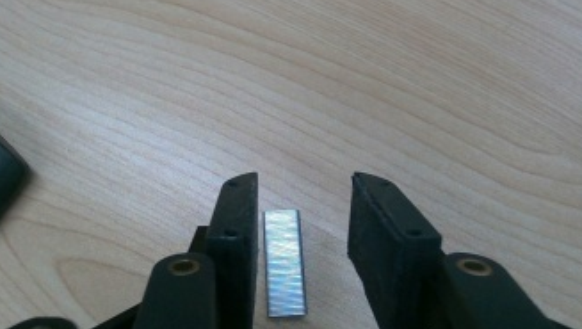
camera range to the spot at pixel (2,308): 12.6 cm
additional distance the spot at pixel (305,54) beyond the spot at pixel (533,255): 2.8 cm
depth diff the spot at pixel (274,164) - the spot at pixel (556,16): -3.3 cm
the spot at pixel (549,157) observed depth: 15.7 cm
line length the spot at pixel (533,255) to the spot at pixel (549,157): 4.1 cm
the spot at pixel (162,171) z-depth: 14.8 cm
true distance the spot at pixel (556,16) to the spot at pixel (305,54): 11.7 cm
